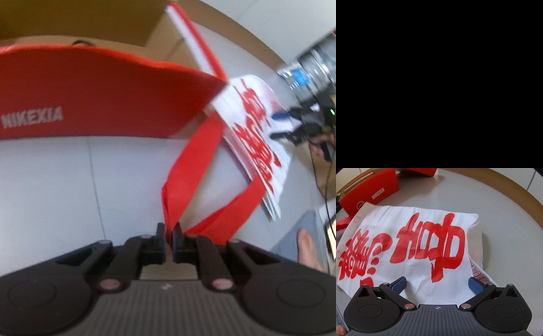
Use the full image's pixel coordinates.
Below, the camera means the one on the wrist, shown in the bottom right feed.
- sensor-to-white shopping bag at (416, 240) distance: 7 in.
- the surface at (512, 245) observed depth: 7 in.
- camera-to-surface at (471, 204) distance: 9 in.
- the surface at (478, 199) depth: 9 in.
